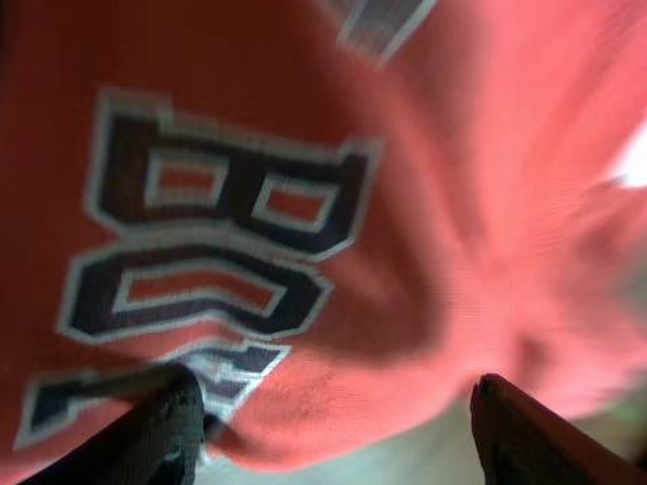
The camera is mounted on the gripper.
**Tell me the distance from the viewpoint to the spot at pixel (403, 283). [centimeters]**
14.0 centimeters

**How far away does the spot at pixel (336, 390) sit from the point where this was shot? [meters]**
0.143 meters

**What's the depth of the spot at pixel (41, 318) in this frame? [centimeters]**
9.3 centimeters

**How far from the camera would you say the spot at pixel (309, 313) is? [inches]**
5.0 inches

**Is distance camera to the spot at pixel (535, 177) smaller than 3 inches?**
no

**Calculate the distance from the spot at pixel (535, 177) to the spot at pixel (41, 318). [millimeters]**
160 millimeters

